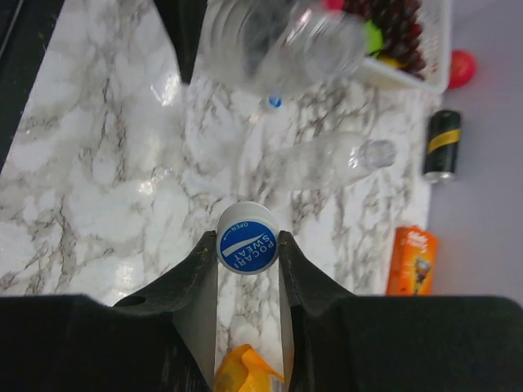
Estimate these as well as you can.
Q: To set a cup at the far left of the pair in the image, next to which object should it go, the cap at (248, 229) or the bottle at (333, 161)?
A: the cap
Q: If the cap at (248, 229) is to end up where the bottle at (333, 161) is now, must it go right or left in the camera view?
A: right
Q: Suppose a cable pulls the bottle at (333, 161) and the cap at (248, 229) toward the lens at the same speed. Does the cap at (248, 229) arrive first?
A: yes
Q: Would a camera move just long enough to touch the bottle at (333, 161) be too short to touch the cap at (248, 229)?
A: no
